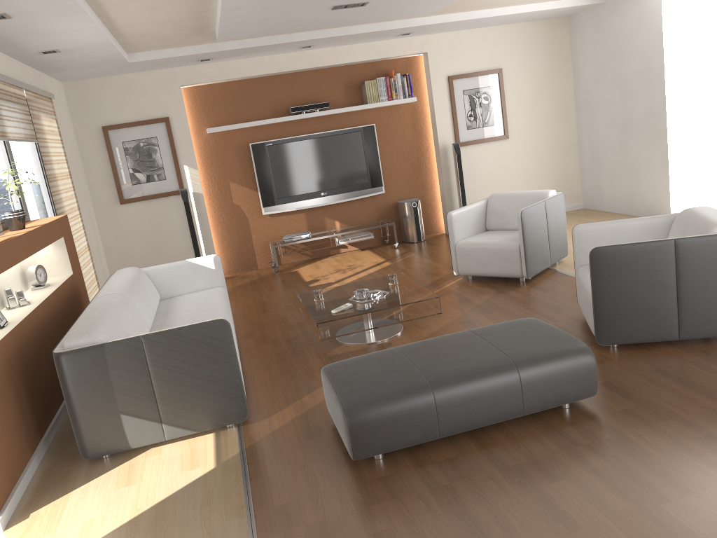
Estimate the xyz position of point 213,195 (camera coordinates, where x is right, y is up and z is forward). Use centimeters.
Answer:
(-178, 90, 761)

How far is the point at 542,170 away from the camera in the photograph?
8.32 m

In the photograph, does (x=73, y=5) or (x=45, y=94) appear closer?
(x=73, y=5)

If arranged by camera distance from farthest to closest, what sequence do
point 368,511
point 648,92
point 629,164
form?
point 629,164 → point 648,92 → point 368,511

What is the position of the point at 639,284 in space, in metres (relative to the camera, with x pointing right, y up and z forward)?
(1.63, -0.09, 3.59)

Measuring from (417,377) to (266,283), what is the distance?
169 inches

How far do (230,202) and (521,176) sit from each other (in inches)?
151

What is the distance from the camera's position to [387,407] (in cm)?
283

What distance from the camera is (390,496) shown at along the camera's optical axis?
8.68 feet

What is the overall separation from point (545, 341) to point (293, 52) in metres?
5.34

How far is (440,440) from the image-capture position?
3035 millimetres

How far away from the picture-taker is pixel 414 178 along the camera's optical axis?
8.18 m

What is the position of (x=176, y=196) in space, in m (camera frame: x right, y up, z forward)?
(-2.14, 0.85, 7.27)

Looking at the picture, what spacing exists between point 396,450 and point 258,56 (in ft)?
18.3

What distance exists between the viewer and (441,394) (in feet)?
9.44

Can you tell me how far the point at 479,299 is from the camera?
17.0 ft

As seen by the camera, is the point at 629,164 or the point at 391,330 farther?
the point at 629,164

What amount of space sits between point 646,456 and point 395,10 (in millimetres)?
4440

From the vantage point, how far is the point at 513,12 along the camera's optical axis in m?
7.01

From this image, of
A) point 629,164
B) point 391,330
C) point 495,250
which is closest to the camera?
point 391,330

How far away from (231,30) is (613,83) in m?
4.64

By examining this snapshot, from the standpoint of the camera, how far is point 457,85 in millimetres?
7830

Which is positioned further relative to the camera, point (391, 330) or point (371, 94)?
point (371, 94)
